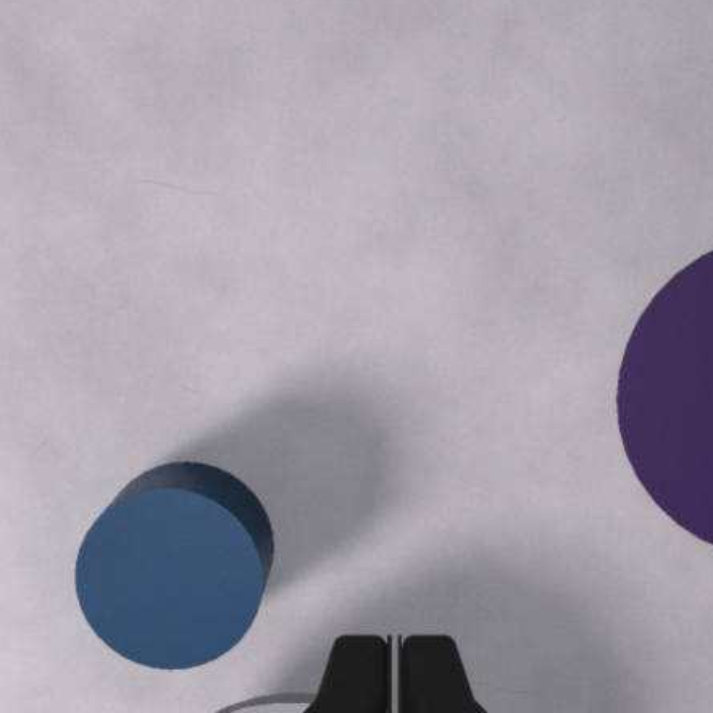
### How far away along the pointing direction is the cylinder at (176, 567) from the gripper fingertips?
The approach depth from the fingertips to the cylinder at (176, 567) is about 10.8 centimeters.

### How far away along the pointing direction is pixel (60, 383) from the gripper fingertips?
The approach depth from the fingertips to pixel (60, 383) is about 14.0 centimeters.

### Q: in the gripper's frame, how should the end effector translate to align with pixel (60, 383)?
The alignment correction needed for pixel (60, 383) in the tool frame is 9.7 centimeters to the left and 1.1 centimeters up.

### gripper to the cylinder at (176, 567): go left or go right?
To center on the cylinder at (176, 567), the arm must translate left.

